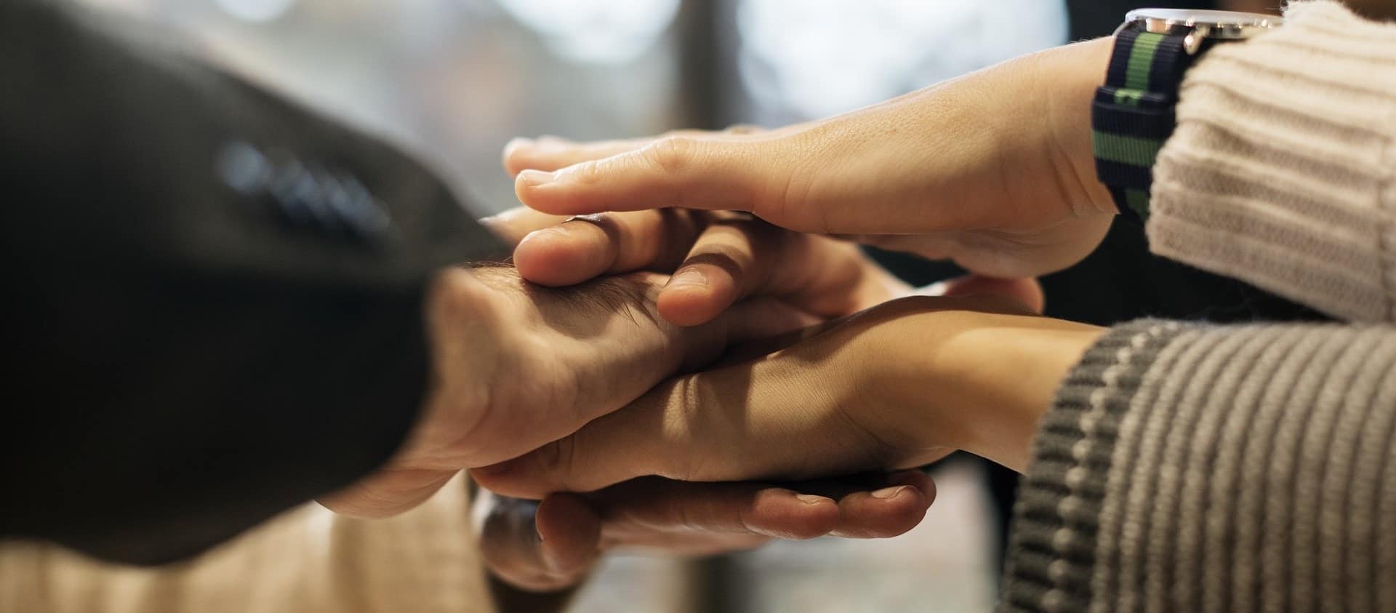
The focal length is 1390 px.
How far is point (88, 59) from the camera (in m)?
0.278
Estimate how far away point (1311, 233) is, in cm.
35.4
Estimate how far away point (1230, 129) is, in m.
0.367
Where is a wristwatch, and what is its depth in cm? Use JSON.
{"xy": [1152, 89], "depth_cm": 38.8}
